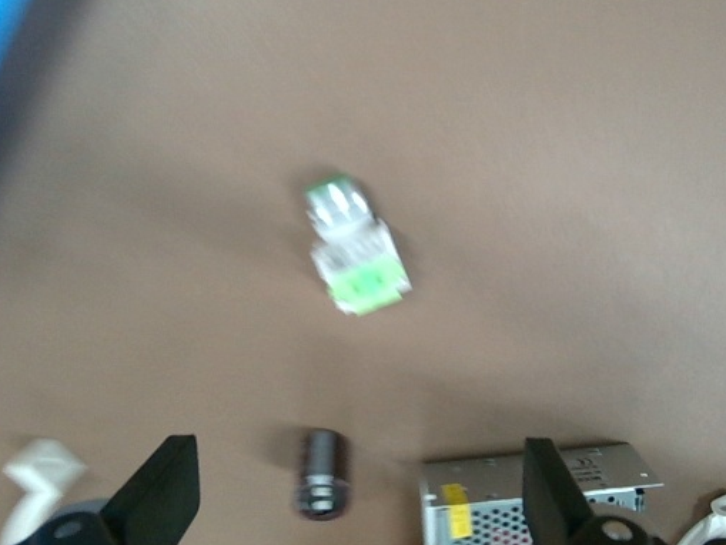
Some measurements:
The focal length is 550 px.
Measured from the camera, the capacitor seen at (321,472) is 28 centimeters away.
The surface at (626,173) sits 28 centimeters from the camera.
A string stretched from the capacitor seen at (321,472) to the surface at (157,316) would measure 12 centimeters.
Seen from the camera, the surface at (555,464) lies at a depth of 13 centimeters.
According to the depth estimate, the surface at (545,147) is 28 centimeters from the camera.
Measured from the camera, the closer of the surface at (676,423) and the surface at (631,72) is the surface at (631,72).
